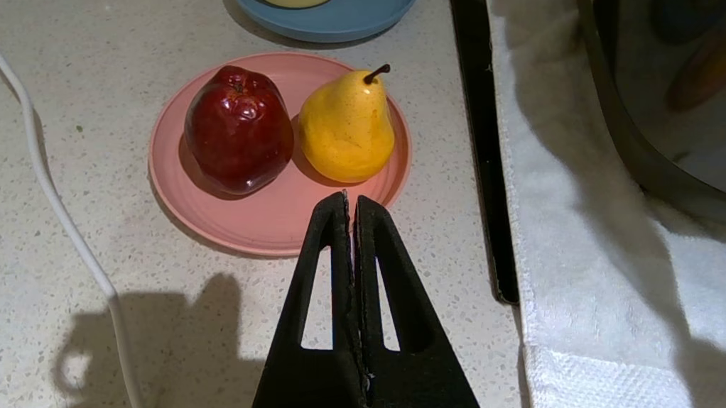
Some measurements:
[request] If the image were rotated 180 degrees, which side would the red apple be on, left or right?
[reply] right
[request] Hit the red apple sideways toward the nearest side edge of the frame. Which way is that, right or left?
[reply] left
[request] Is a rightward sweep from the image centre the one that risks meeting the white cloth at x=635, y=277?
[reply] yes
